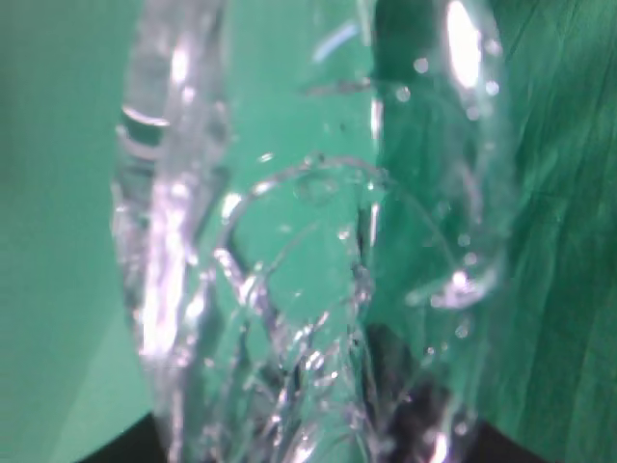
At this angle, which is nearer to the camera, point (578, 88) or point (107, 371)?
point (107, 371)

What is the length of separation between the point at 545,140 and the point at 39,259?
33.8cm

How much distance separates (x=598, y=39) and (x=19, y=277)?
1.275 feet

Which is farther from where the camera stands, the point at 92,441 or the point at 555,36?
the point at 555,36

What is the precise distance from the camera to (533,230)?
357mm

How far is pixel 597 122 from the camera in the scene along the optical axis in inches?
13.50

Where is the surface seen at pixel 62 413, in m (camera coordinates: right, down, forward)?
(-0.104, 0.083, 0.199)

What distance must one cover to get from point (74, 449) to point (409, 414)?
0.19m

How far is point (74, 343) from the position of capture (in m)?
0.20

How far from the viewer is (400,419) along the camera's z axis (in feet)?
0.26

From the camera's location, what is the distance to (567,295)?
34.5 cm

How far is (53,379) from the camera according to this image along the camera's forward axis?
0.19 meters

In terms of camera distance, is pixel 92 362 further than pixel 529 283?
No

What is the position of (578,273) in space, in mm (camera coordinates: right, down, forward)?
(193, 42, 342)

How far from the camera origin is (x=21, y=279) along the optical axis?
0.578 feet

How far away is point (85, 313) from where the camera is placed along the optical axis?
0.20 metres

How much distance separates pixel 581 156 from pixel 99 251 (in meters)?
0.33

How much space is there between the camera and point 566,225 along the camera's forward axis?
34.8 centimetres

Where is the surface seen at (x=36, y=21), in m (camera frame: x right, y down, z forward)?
(-0.103, -0.073, 0.179)

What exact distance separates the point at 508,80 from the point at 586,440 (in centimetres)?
26.7

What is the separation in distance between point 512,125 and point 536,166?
0.04m
